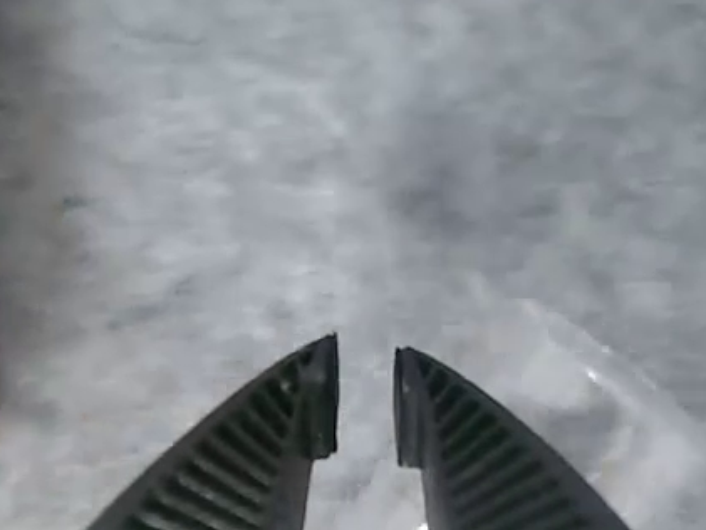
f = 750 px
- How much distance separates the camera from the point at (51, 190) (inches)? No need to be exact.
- That's 6 inches.
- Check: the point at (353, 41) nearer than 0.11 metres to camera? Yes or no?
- No
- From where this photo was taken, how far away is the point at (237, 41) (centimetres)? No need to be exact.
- 15 centimetres or so.
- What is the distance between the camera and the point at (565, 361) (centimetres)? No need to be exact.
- 15 centimetres from the camera.
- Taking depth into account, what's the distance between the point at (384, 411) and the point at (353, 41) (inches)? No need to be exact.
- Around 3 inches.
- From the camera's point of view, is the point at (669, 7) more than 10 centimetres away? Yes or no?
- Yes
